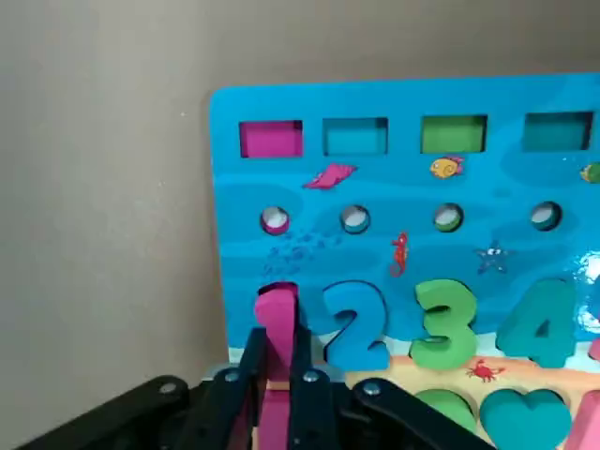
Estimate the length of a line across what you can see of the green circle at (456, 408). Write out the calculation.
True span ≈ 2.6 cm
Opposite edges: (427, 390), (475, 421)
Apparent span = √((475 - 427)² + (421 - 390)²) = 57 px
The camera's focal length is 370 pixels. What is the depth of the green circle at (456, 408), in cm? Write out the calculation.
Depth = focal length · true span / apparent span = 370 · 2.6 / 57 = 16.9 cm
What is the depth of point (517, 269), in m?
0.15
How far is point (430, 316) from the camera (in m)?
0.15
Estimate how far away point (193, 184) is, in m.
0.15
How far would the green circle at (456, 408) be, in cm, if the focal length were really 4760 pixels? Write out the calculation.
Depth = focal length · true span / apparent span = 4760 · 2.6 / 57 = 217.1 cm
